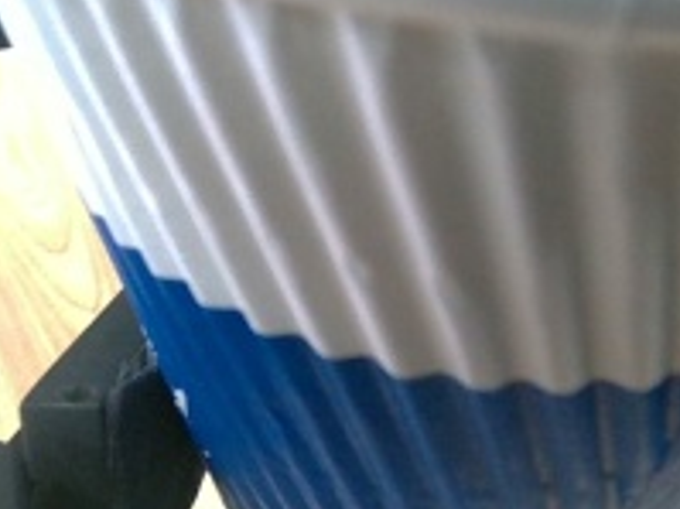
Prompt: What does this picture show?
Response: It is a blurry close-up of a ridged, cup-like object, with a black object and a light wood-grain surface at the left.

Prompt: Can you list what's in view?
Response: A ridged container, a black object, a wood-grain surface

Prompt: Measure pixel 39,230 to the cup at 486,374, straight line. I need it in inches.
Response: 11.1 inches

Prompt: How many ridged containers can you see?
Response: Just one

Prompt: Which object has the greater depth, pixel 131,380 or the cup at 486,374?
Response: Pixel 131,380

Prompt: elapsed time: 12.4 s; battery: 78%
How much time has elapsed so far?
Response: 12.4 seconds have elapsed.

